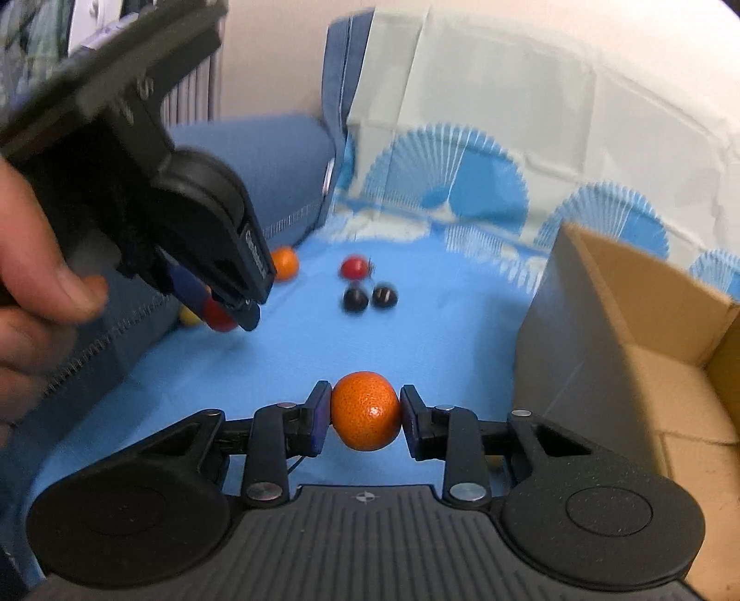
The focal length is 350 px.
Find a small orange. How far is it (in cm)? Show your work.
Pixel: (289, 268)
Edge pixels: (283, 247), (288, 280)
Span in the image = √((288 - 283)² + (280 - 247)²) = 33 px
True span ≈ 3.8 cm
Distance = focal length × true span / span in the image = 350 × 3.8 / 33 = 40.3 cm
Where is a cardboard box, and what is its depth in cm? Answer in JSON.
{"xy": [628, 349], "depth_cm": 12.9}
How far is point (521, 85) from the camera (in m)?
0.43
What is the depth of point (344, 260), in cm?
40.8
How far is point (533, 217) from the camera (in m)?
0.50
